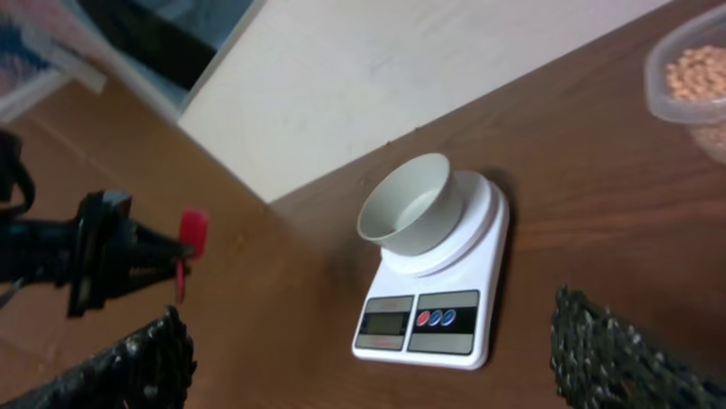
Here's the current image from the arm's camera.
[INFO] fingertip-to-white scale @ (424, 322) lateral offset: 6 centimeters right.
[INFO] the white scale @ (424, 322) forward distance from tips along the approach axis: 18 centimeters.
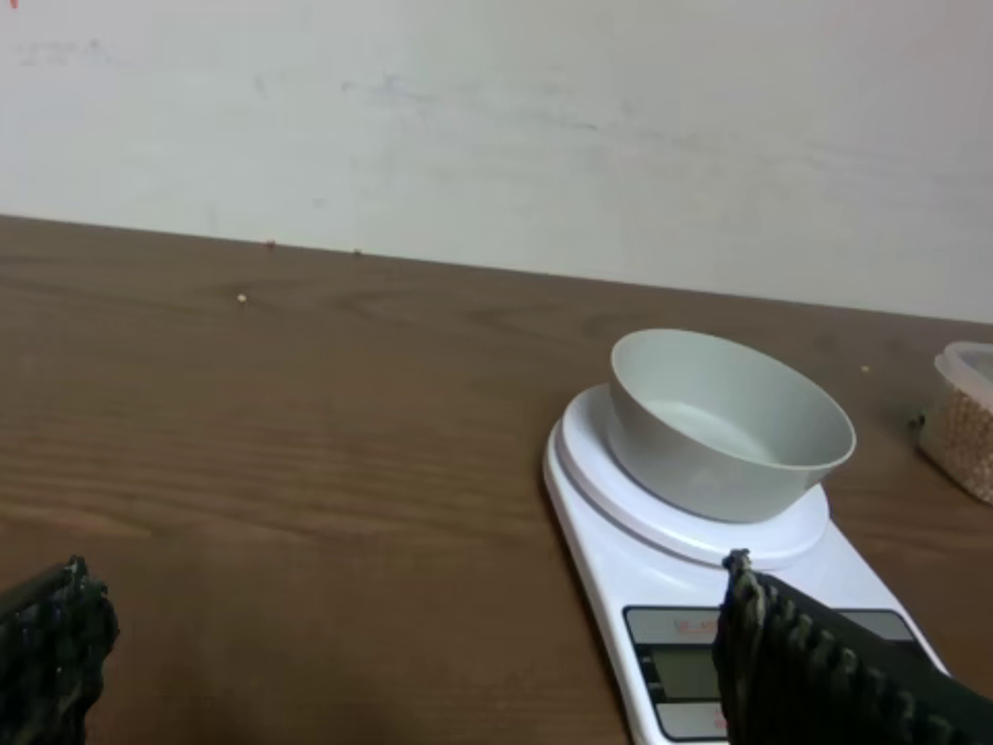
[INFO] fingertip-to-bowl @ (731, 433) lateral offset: 17 centimeters right.
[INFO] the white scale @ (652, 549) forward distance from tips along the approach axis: 18 centimeters.
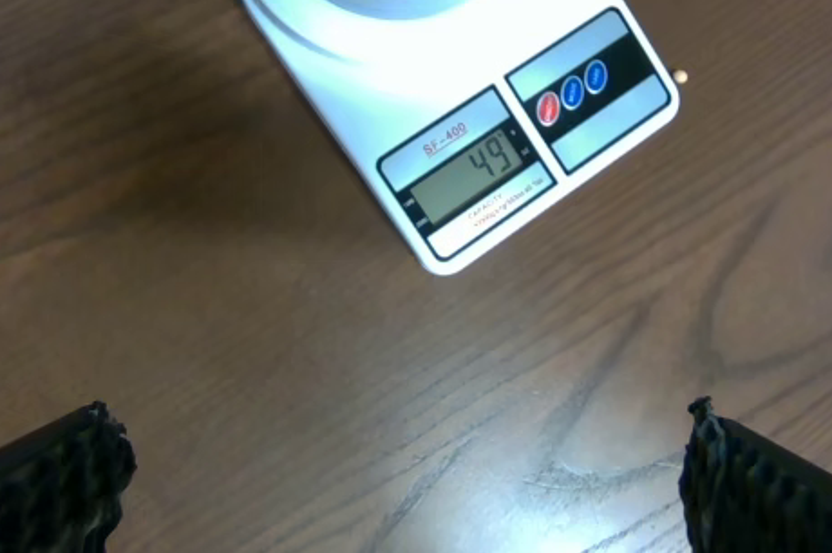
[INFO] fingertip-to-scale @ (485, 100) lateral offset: 3 centimeters right.
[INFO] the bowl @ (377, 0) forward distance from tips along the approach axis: 16 centimeters.
